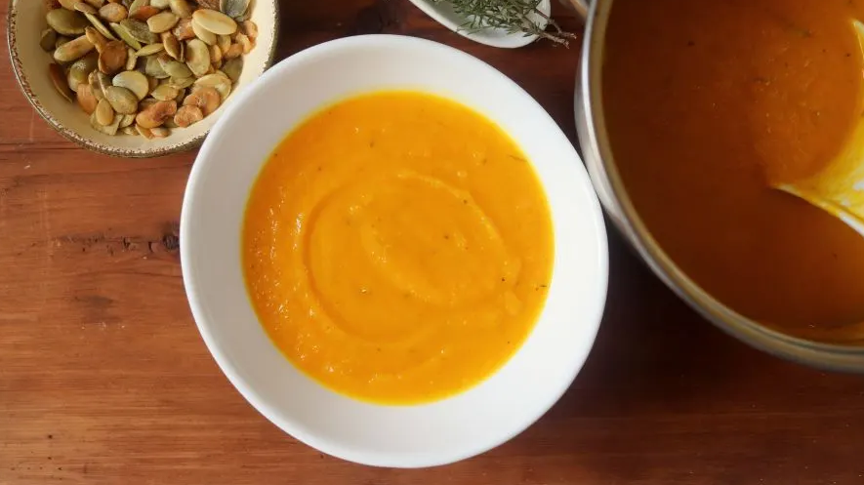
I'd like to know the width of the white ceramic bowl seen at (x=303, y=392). 178 millimetres
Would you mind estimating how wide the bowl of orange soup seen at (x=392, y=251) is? 180 millimetres
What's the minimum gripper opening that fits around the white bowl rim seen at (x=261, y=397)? 174 millimetres
